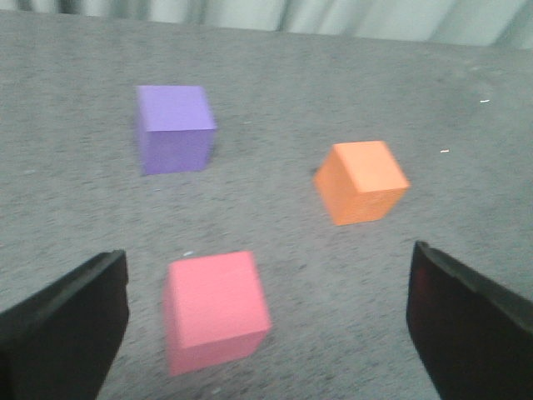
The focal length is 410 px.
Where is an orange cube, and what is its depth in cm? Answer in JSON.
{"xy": [360, 181], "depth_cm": 38.8}
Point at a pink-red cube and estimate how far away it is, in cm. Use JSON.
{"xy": [217, 318], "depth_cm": 27.0}
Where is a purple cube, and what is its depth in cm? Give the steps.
Position in the image: (176, 128)
Edges: (176, 86), (176, 171)
Size in the image = 171 - 86 = 85 px
Real size ~ 8.3 cm
Depth = focal length * real size / size in the image = 410 * 8.3 / 85 = 40.0 cm
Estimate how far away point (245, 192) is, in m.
0.418
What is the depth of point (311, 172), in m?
0.464
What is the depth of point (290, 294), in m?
0.360
